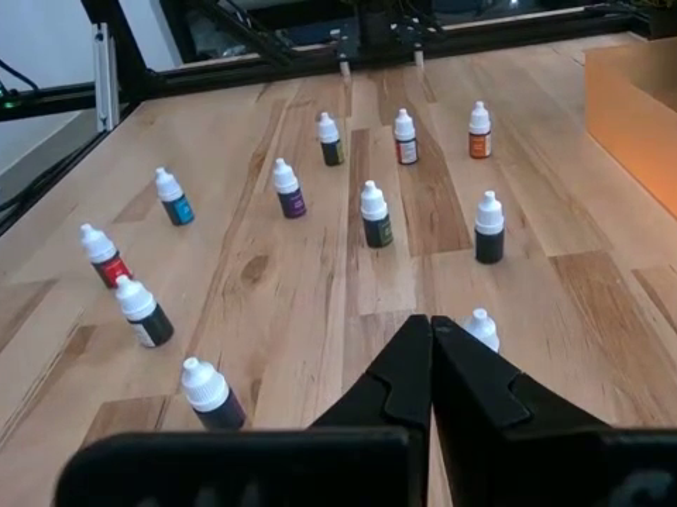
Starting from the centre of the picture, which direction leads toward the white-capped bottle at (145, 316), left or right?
Left.
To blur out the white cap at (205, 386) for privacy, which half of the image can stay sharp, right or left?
Right.
